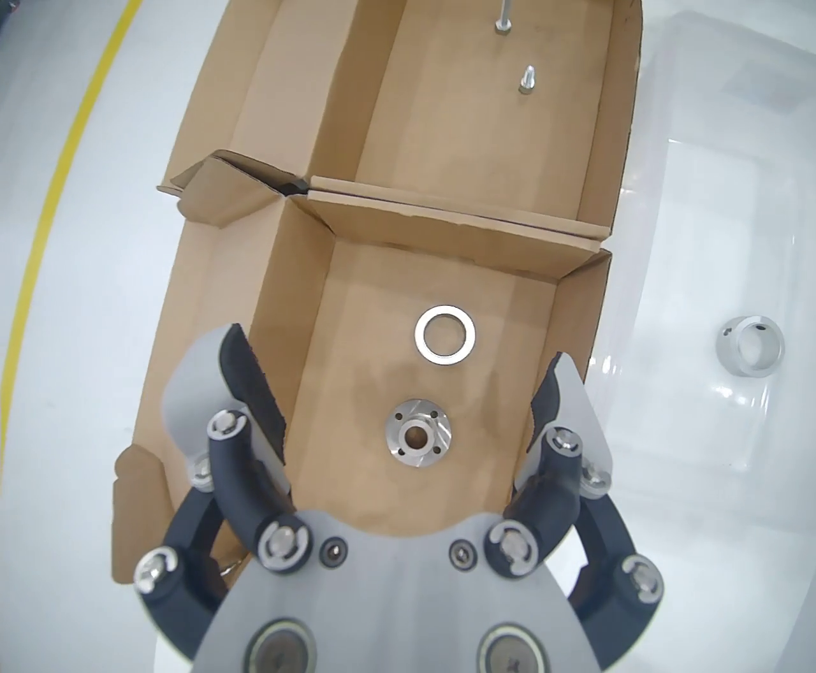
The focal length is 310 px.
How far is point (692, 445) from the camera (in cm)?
23.3
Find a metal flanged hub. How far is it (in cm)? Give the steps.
Position in the image: (417, 428)
Edge pixels: (418, 399), (418, 466)
Size in pixels = 466 − 399 = 67 px
Real size ≈ 5.6 cm
Distance = focal length × real size / size in pixels = 310 × 5.6 / 67 = 25.9 cm
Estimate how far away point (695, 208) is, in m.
0.241
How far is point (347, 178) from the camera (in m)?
0.275
